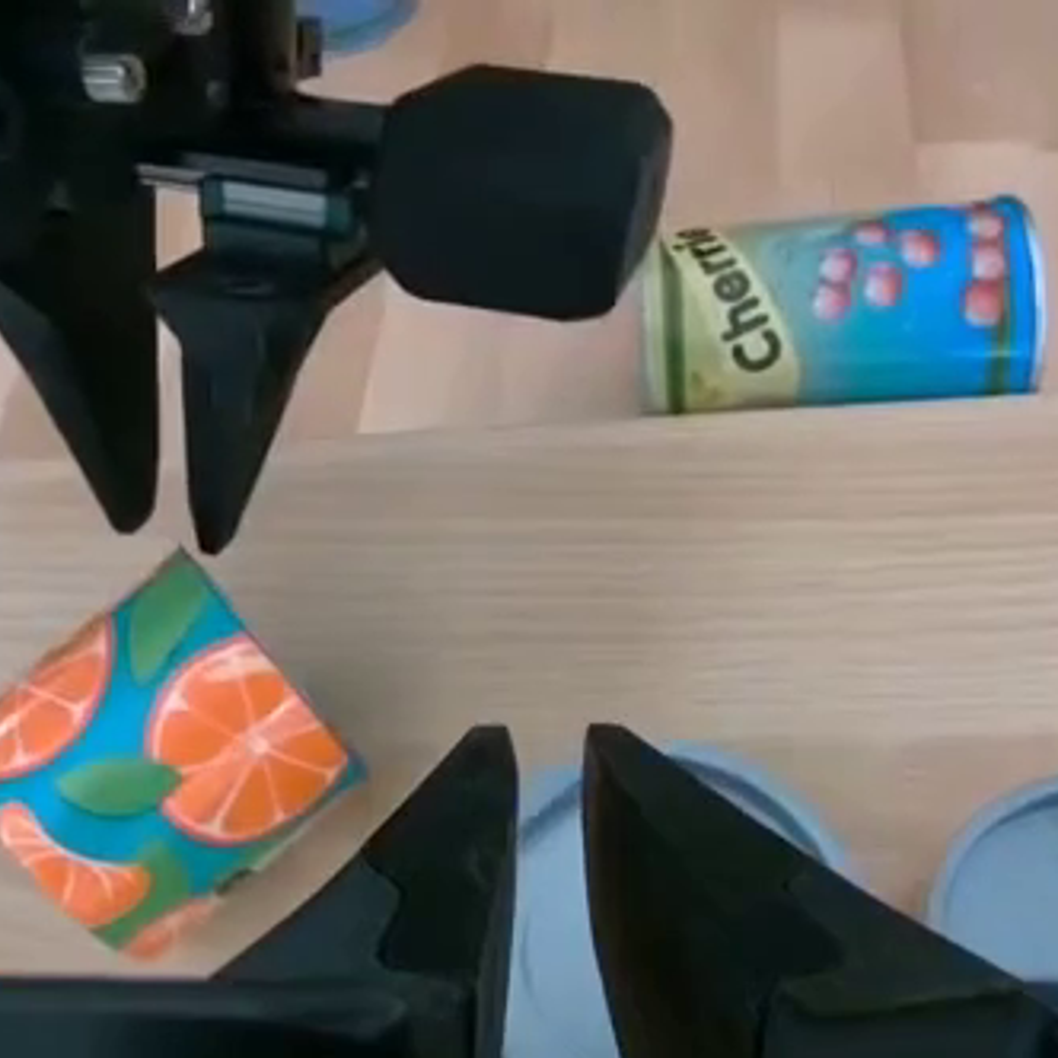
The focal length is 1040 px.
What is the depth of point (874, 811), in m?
0.214
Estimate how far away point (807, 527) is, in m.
0.251
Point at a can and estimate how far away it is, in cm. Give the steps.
Location: (858, 307)
Edges: (644, 316), (1042, 294)
Apparent size = √((1042 - 644)² + (316 - 294)²) = 399 px
Physical size ≈ 9.8 cm
Distance from the camera = focal length · physical size / apparent size = 1040 · 9.8 / 399 = 25.5 cm
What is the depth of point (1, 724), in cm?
19.1
